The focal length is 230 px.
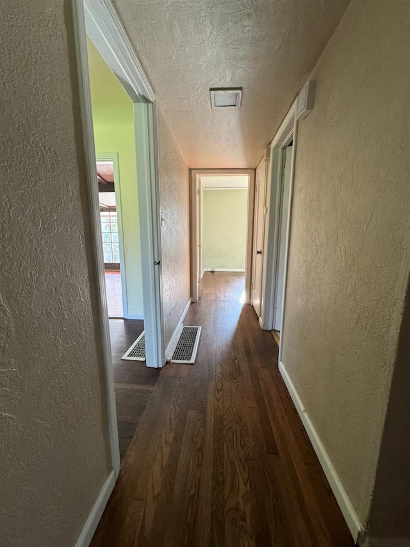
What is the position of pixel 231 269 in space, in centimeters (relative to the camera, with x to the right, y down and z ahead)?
(80, -14, 684)

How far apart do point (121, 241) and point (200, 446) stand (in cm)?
244

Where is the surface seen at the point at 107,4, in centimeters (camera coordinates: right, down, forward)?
(-39, -108, 91)

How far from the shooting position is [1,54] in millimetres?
512

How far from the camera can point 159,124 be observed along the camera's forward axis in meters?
1.80

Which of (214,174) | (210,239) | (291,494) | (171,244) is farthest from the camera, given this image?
(210,239)

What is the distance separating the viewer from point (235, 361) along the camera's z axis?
212cm

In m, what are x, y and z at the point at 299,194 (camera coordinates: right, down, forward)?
(0.68, -0.57, 1.63)

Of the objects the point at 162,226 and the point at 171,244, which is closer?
the point at 162,226

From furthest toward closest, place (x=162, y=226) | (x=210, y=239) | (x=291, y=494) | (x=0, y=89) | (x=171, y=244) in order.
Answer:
(x=210, y=239)
(x=171, y=244)
(x=162, y=226)
(x=291, y=494)
(x=0, y=89)

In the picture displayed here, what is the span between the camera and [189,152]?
2887mm

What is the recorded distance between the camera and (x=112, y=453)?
3.51ft

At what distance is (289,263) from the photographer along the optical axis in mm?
1816

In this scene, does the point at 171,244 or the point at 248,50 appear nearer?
the point at 248,50

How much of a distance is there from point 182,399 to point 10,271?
1455mm

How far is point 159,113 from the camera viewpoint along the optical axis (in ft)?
5.90

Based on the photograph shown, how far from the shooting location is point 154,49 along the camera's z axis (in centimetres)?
121

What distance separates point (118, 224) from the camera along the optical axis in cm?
297

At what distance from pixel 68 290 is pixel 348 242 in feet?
3.70

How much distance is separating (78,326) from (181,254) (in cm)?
226

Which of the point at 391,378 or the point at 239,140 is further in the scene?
the point at 239,140

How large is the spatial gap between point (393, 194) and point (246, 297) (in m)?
3.19

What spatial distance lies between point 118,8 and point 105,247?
23.8 ft
